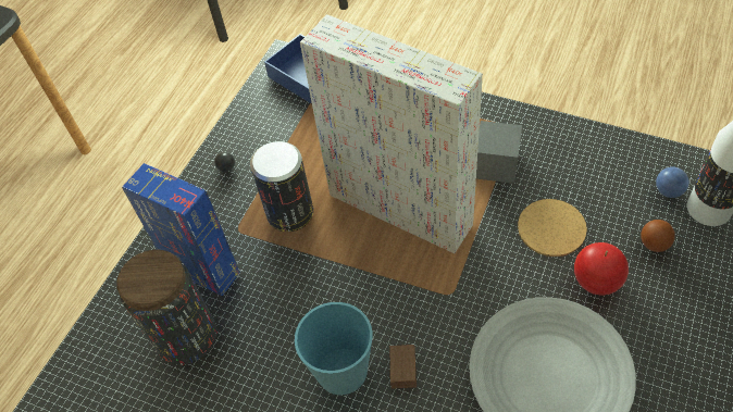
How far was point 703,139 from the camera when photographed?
6.477 ft

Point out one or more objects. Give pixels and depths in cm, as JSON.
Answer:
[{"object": "cup", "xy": [335, 346], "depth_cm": 94.5}, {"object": "can", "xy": [282, 186], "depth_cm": 97.7}, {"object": "jar", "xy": [166, 307], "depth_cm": 85.3}, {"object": "box", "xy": [183, 225], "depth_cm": 88.9}]

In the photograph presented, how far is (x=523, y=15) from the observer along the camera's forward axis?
230.5cm

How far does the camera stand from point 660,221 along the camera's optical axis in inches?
38.58

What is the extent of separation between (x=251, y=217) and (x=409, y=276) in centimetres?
24.3

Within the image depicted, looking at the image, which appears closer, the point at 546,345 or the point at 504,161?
the point at 546,345

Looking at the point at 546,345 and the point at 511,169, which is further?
the point at 511,169

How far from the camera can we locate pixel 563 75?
2.15 m

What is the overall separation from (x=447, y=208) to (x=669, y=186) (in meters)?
0.32

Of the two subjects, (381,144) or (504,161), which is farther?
(504,161)

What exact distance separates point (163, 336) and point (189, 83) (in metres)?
1.46

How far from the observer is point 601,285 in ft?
3.05

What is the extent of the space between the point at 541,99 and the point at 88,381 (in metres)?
1.50

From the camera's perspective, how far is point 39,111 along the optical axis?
2215mm

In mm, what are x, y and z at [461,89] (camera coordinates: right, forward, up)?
(100, 801, 122)

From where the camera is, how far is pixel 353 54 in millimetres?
844

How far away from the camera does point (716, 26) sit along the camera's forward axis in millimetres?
2218

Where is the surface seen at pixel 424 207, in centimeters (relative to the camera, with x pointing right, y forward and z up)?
(7.4, 97.5, -0.1)
